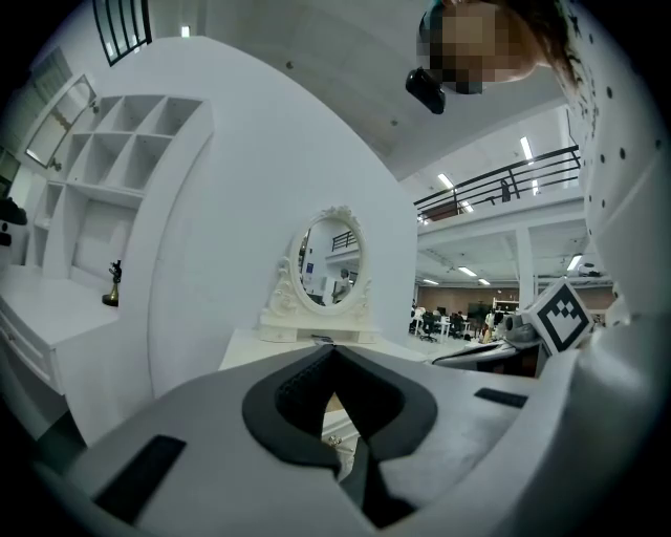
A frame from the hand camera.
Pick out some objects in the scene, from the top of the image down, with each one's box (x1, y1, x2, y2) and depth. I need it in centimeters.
1. white ornate oval mirror: [289, 208, 367, 315]; 101.2 cm
2. black office chair: [420, 313, 437, 342]; 528.0 cm
3. black office chair: [449, 314, 463, 339]; 578.2 cm

